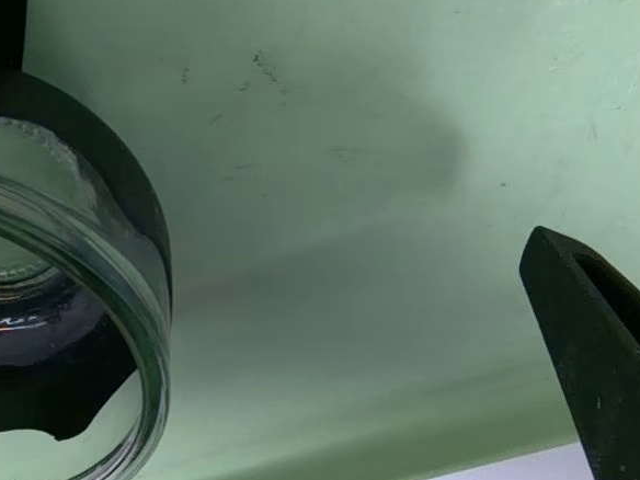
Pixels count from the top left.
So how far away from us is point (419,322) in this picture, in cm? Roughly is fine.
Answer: 17 cm.
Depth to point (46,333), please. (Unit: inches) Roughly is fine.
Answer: 5 in.
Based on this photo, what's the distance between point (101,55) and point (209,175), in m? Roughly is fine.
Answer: 0.03 m.
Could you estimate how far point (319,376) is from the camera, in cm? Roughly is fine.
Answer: 18 cm.
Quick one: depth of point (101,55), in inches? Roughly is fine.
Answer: 5 in.
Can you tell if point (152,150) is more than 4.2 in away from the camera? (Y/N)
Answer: Y.
